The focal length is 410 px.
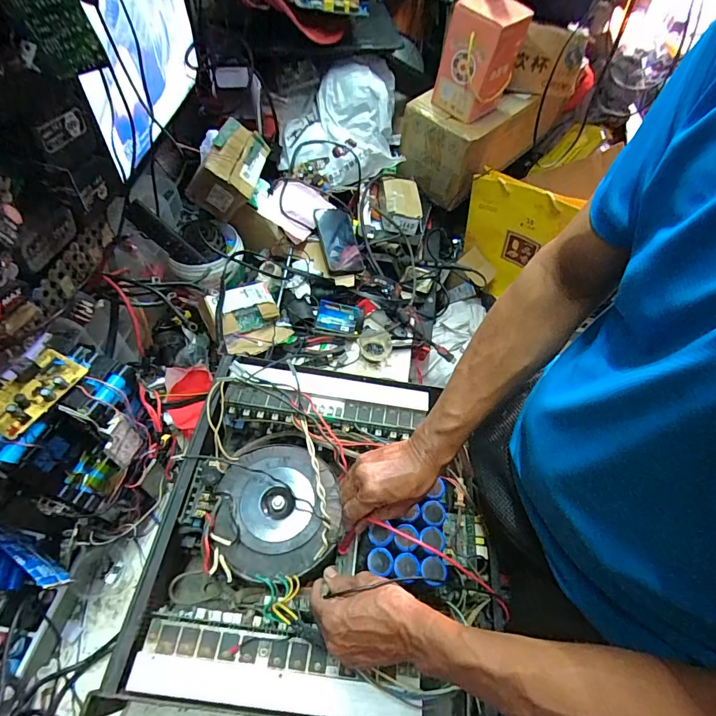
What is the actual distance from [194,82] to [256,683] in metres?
1.080

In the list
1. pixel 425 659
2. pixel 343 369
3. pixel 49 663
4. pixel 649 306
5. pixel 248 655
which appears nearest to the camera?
pixel 649 306

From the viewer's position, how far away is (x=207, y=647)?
0.466m

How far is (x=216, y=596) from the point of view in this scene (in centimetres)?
57.0

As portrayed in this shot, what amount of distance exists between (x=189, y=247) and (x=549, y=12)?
3.102ft

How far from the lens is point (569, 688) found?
0.317 m

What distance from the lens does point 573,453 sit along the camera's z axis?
33.9 centimetres

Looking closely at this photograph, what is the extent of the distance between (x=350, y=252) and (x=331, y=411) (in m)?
1.068

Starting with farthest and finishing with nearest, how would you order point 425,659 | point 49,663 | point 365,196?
point 365,196, point 49,663, point 425,659

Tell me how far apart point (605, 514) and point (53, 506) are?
22.89 inches

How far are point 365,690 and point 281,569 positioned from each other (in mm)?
158

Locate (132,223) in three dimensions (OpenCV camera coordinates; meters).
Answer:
(-0.391, -0.233, 0.717)

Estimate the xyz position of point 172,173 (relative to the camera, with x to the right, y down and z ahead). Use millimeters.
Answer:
(-386, -385, 862)

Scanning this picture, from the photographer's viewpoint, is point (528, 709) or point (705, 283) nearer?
point (705, 283)

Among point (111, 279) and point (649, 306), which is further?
point (111, 279)

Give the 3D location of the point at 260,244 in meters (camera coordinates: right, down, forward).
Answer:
(-0.203, -0.235, 0.858)

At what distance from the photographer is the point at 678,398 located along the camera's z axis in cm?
24.1

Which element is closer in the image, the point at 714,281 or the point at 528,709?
the point at 714,281

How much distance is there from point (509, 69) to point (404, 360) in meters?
0.643

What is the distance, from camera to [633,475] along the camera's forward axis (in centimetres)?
28.8

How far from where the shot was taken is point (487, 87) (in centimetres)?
84.5

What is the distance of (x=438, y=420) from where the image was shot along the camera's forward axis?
0.495 m

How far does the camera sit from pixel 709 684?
28.7 centimetres
